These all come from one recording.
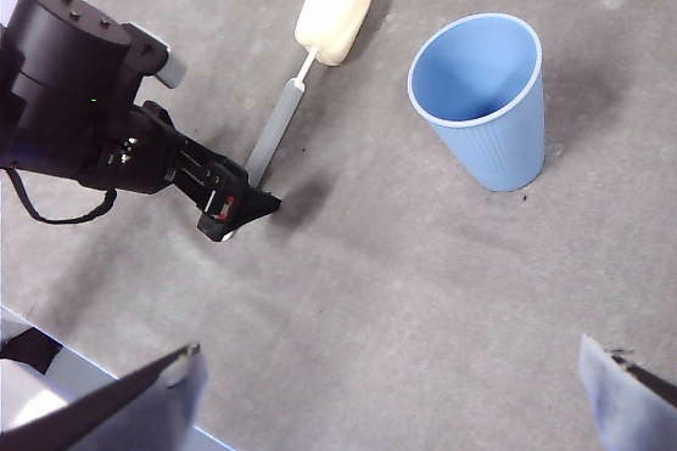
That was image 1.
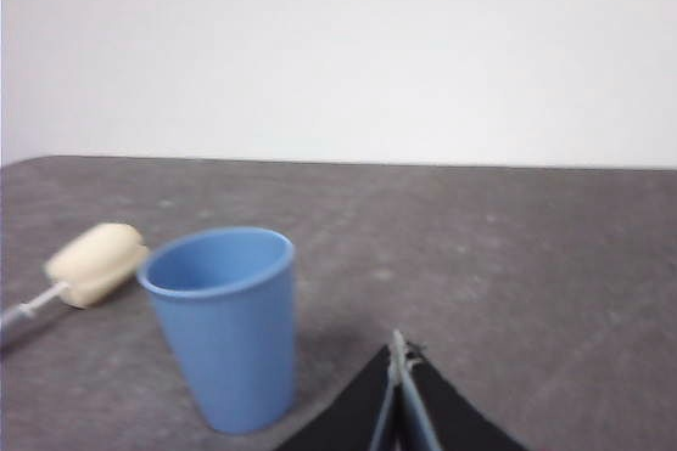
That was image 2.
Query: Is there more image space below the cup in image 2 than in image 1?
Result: no
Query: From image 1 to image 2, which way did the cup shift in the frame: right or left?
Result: left
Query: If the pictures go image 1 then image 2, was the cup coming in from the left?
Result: no
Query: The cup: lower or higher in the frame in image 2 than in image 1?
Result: lower
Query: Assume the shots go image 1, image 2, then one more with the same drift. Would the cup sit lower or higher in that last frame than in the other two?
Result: lower
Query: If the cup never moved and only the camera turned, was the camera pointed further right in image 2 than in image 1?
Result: yes
